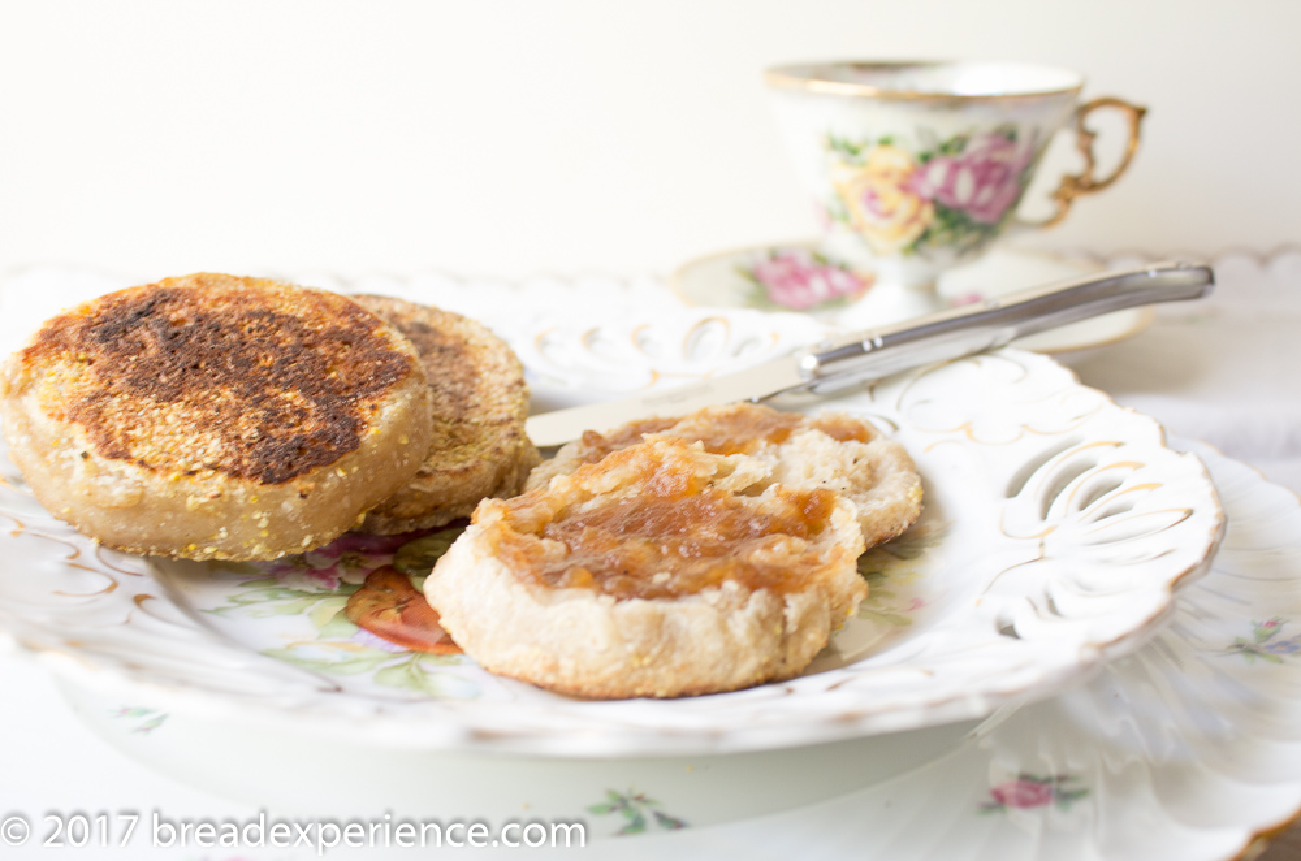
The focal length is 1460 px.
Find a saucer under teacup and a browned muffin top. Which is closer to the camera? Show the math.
Saucer under teacup: at (885, 306), depth ≈ 44.8 cm
Browned muffin top: at (220, 375), depth ≈ 29.1 cm
Depths: 29.1 < 44.8
Answer: browned muffin top
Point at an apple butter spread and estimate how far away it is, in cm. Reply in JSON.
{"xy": [664, 528], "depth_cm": 27.2}
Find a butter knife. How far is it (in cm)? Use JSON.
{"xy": [895, 346], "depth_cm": 35.2}
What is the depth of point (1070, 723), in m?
0.259
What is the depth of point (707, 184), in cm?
56.5
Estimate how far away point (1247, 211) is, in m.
0.544
